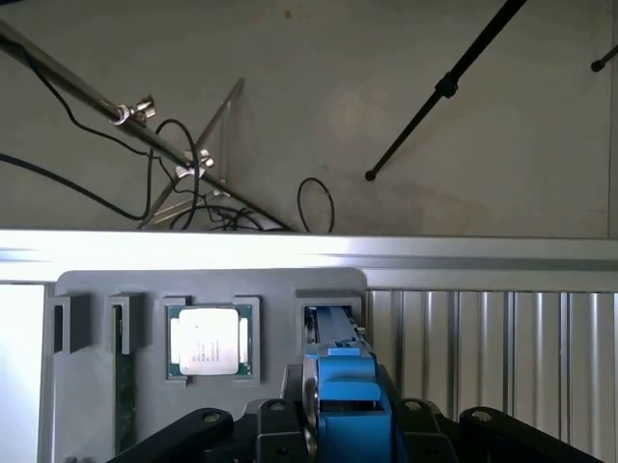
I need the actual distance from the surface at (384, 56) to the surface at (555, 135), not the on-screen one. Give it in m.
0.575 m.
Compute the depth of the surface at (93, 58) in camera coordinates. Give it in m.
1.119 m.
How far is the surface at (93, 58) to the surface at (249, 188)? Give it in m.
0.613 m.
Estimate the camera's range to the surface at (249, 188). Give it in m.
1.104 m.
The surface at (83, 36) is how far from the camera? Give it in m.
1.123 m.
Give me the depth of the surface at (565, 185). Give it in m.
1.140 m.
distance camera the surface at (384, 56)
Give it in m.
1.142 m.
